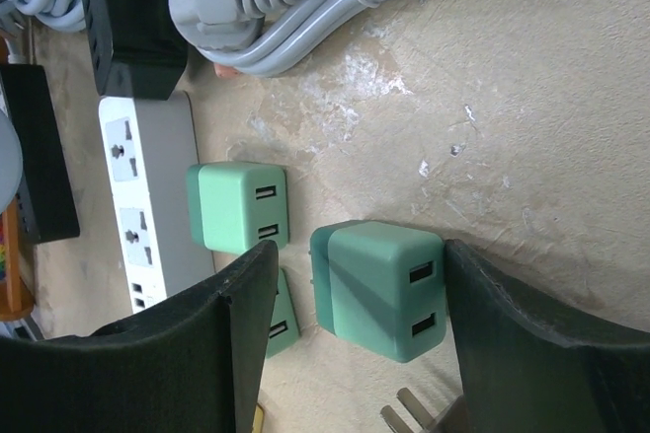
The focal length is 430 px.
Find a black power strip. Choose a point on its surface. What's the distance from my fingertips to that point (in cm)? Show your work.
Where the fingertips would meet: at (361, 247), depth: about 15.0 cm
Black power strip: at (18, 88), depth: about 36.3 cm
Ahead = object depth - fingertip depth = 36.3 - 15.0 = 21.3 cm
Right of the fingertips: about -29.6 cm
Down from the fingertips: about -11.4 cm
Straight-line distance = sqrt(ahead^2 + right^2 + down^2) = sqrt(21.3^2 + (-29.6)^2 + (-11.4)^2) = 38.2 cm
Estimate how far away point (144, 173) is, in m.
0.23
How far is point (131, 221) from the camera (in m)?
0.24
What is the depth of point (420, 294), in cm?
13.9
